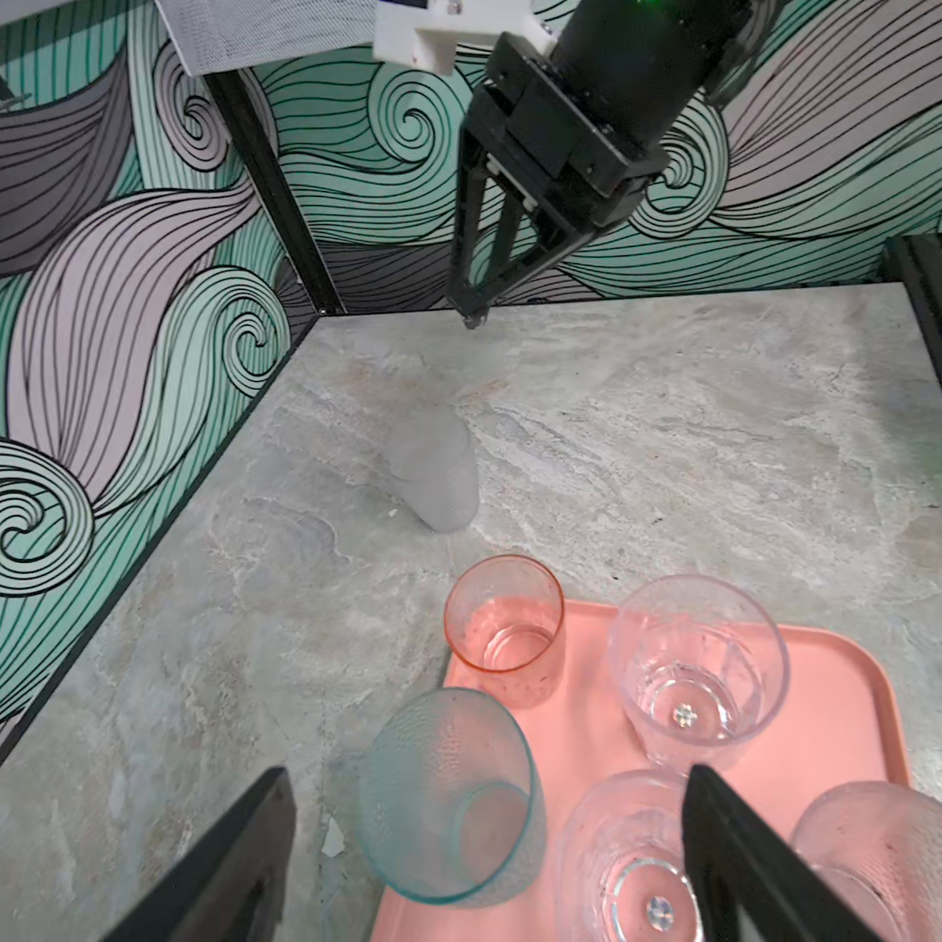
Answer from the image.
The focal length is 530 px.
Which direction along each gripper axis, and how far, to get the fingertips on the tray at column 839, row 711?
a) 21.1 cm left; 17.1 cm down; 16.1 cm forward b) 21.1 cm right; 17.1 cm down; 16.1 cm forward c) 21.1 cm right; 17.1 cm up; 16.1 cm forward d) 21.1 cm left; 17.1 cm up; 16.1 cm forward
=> b)
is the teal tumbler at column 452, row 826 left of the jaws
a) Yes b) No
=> a)
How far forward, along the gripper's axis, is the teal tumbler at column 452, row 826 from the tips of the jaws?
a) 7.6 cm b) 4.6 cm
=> a)
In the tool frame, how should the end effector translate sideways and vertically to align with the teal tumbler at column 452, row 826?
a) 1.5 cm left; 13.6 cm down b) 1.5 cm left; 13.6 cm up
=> a)
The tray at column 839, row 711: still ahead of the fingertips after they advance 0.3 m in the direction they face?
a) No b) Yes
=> a)
